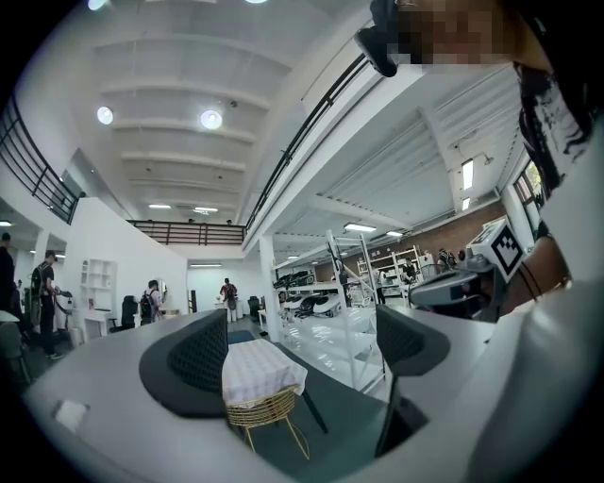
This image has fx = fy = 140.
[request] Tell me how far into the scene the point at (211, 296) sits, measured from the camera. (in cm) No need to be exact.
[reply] 433 centimetres
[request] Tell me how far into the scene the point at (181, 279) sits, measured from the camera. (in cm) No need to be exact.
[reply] 271 centimetres
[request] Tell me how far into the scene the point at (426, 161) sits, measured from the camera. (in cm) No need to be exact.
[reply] 181 centimetres
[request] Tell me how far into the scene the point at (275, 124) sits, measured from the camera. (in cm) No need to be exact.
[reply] 318 centimetres
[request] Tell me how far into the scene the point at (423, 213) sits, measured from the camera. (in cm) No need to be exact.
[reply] 398 centimetres
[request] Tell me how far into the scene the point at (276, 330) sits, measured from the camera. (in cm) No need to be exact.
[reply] 270 centimetres
